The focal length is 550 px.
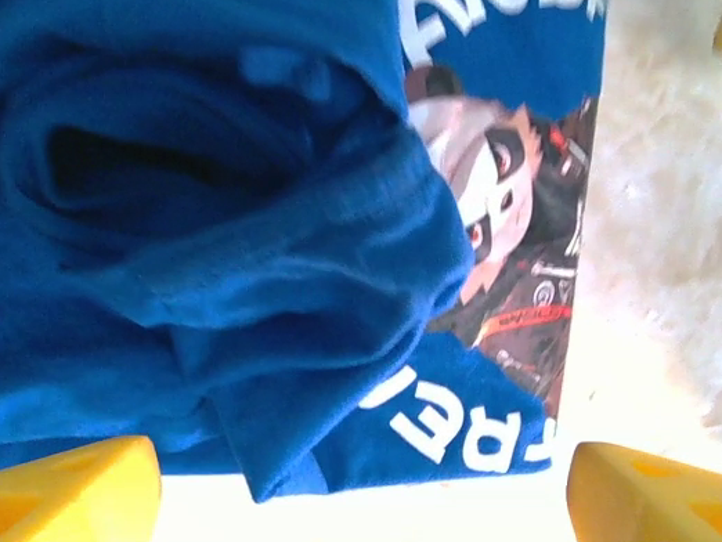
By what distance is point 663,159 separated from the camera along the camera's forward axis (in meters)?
0.299

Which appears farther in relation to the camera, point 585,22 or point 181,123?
point 585,22

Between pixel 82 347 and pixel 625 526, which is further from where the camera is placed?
pixel 82 347

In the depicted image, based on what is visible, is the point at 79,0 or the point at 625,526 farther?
the point at 79,0

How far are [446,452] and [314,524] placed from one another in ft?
0.214

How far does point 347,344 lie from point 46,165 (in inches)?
3.63

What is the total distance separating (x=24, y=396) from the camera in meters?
0.159

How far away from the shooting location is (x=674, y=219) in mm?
307

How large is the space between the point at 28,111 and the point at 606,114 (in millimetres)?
257

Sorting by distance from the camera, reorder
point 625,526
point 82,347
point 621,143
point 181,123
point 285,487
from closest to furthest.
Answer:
point 625,526 → point 181,123 → point 82,347 → point 285,487 → point 621,143

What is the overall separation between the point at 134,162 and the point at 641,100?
10.12 inches

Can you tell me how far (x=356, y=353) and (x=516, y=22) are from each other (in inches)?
5.56

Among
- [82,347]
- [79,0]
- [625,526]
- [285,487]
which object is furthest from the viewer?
[285,487]

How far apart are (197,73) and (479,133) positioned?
10.8 centimetres

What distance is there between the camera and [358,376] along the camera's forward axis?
161 millimetres

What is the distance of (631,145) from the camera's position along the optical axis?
0.288 m

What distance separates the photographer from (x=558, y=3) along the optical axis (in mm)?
206

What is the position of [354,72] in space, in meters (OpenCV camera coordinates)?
(-0.002, -0.057, 0.156)

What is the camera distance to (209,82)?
0.495 feet

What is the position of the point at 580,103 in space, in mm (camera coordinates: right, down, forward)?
(89, -68, 220)

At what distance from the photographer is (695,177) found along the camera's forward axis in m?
0.311

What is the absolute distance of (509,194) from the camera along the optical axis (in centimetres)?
21.7

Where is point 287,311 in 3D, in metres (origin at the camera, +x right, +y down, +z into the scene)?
(-0.021, 0.012, 0.156)
